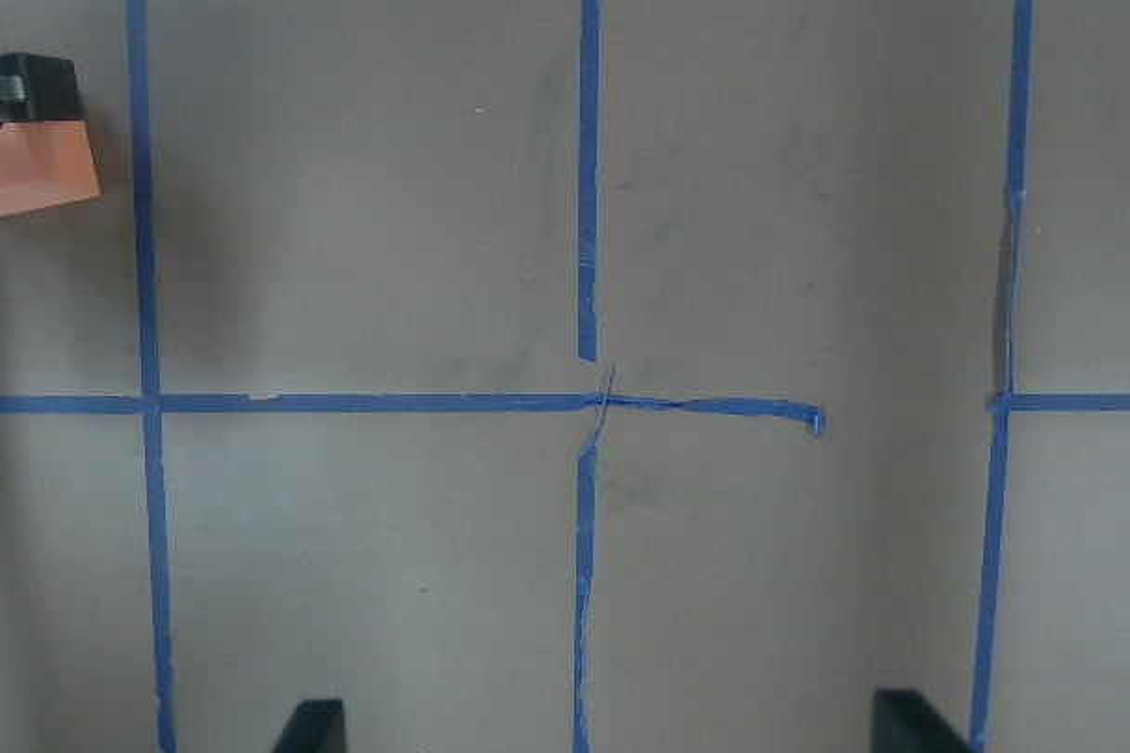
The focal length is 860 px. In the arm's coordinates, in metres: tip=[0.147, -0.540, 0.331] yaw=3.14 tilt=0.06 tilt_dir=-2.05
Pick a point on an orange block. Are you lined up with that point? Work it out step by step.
Orange block: at (21, 168)
Going straight down, the gripper lands at: (550, 476)
Error right in the picture ≈ -0.248 m
Error up in the picture ≈ 0.164 m
Picture right, in the arm's axes = (cos(yaw), sin(yaw)) = (cos(3.14), sin(3.14)) = (-1.000, 0.002)
Picture up, in the arm's axes = (-sin(yaw), cos(yaw)) = (-0.002, -1.000)
Move = error right × picture right + error up × picture up = -0.248 × (-1.000, 0.002) + 0.164 × (-0.002, -1.000) = (0.248, -0.164) m
Target = tip + move = (0.147, -0.540) + (0.248, -0.164) = (0.395, -0.704) m
Length of the move = √(0.248² + (-0.164)²) = 0.297 m
Lined up (within 0.02 m)? 0.297 ≥ 0.02, so no
